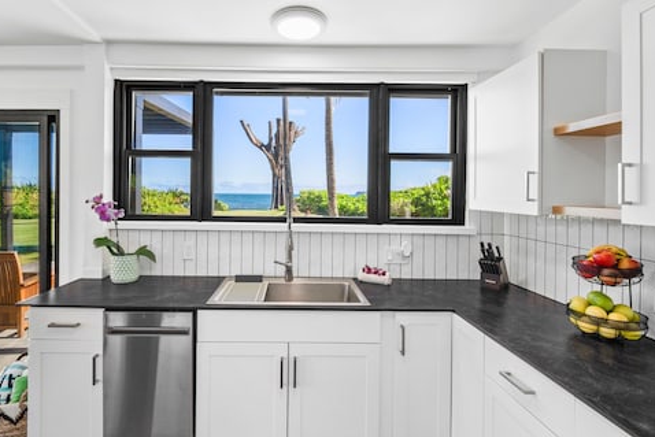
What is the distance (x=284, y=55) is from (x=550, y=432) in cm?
234

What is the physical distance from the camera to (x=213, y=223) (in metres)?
2.73

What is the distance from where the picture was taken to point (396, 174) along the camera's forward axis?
2928mm

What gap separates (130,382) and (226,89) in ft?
6.11

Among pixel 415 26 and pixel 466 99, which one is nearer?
pixel 415 26

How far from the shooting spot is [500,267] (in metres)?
2.69

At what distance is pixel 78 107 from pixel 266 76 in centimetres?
125

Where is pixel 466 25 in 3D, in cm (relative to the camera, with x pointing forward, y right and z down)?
(243, 77, -109)

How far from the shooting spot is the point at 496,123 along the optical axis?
7.56ft

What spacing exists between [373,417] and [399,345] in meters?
0.38

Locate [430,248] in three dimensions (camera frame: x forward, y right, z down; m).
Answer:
(2.92, 0.68, 0.20)

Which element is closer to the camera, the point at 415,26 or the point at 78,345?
the point at 78,345

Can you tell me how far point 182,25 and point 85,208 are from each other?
1.31 meters

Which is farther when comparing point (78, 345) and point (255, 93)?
point (255, 93)

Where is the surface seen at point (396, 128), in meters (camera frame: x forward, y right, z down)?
(2.92, 0.46, -0.62)

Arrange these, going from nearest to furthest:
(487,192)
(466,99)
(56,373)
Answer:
(56,373)
(487,192)
(466,99)

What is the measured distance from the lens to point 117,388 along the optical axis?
2.07m

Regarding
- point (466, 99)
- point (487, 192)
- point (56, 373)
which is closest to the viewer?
point (56, 373)

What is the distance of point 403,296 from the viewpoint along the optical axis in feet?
7.93

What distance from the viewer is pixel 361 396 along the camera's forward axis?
219cm

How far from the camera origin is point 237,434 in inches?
84.2

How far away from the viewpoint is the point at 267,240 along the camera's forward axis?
111 inches

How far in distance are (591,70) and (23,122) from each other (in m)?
3.22
